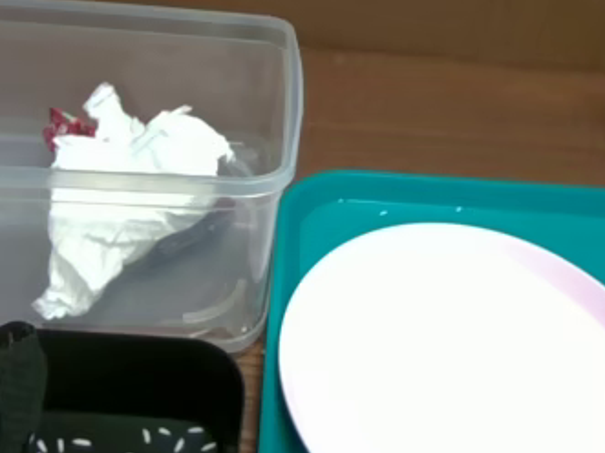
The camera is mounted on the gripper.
the teal serving tray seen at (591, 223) left or right of hand: Right.
the plate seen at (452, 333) side relative to gripper (left/right): Right.
forward gap from the jaw tips along the approach axis to the teal serving tray: 268 mm.
measured depth of the plate: 303 mm.
